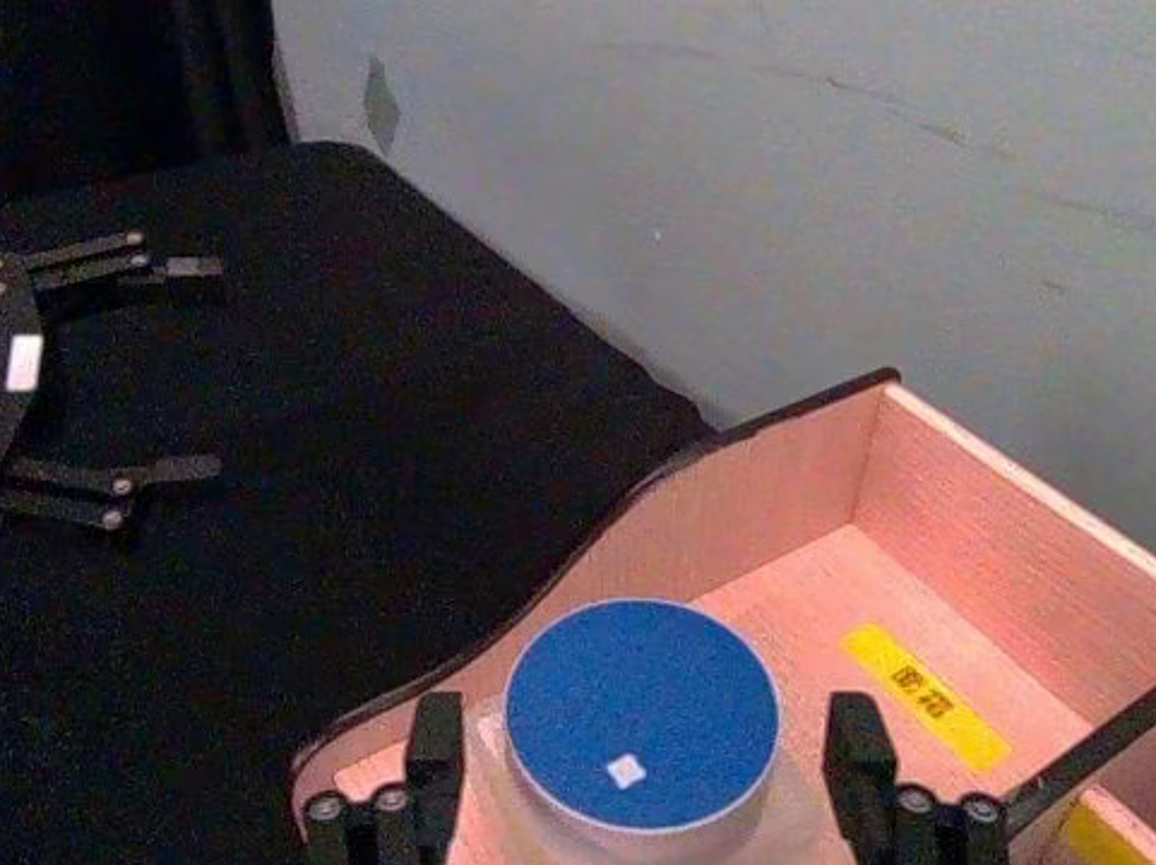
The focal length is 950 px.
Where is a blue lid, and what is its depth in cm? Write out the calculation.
Location: (642, 712)
Endpoints: (505, 714), (777, 714)
Apparent span = 777 - 505 = 272 px
Actual span ~ 5.1 cm
Distance from the camera = focal length * actual span / apparent span = 950 * 5.1 / 272 = 17.8 cm
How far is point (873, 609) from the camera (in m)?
0.274
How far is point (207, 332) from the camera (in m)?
0.547
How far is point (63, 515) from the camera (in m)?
0.261
